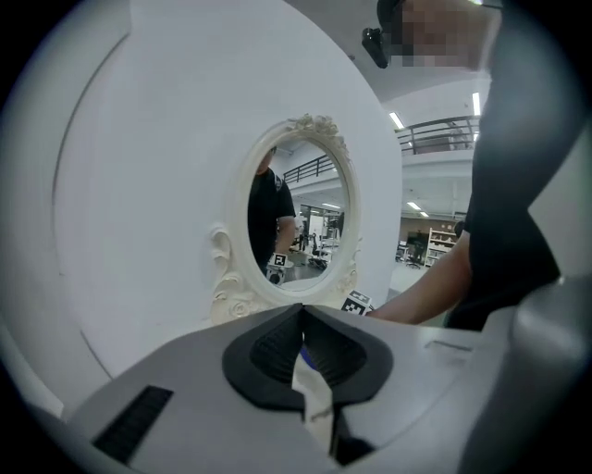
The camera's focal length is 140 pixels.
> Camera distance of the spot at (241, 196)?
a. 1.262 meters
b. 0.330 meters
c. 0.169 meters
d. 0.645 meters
b. 0.330 meters
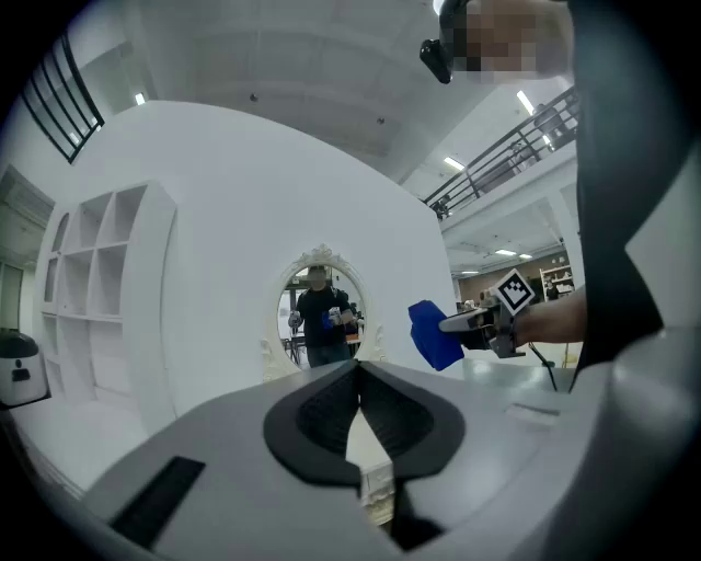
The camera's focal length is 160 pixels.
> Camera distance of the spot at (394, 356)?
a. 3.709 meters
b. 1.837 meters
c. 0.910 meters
c. 0.910 meters
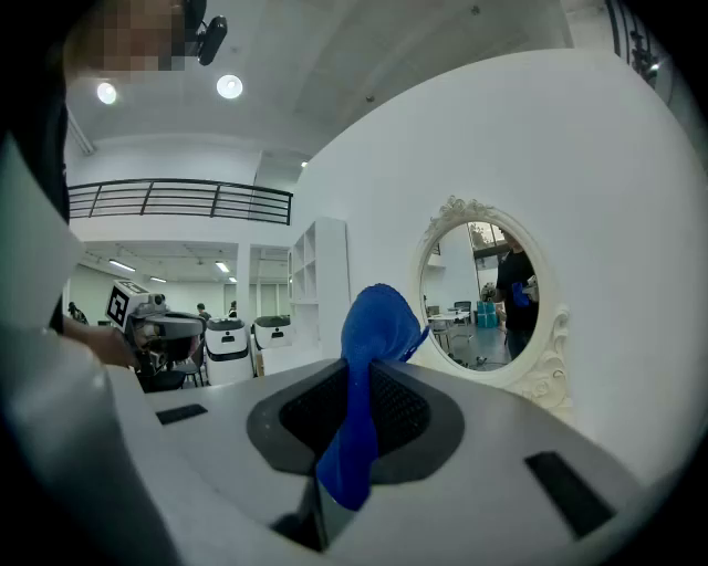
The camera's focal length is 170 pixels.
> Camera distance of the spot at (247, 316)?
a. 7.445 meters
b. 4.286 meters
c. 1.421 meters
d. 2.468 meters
d. 2.468 meters
